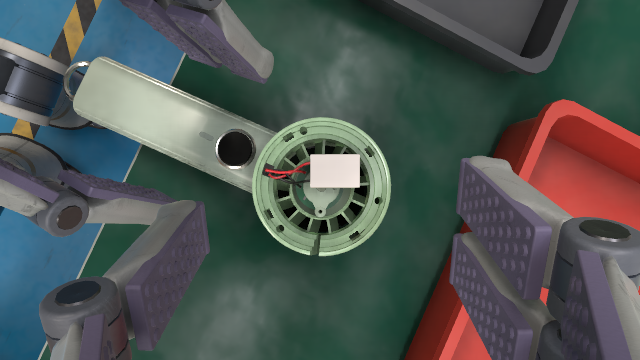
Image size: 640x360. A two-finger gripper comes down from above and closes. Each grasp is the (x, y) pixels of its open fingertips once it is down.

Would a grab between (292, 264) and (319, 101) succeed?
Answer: Yes

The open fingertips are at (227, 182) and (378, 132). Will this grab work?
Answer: Yes

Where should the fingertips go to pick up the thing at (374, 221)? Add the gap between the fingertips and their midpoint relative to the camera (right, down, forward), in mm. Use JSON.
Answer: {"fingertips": [[298, 266], [328, 102]], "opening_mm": 84, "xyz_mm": [-3, 2, 219]}

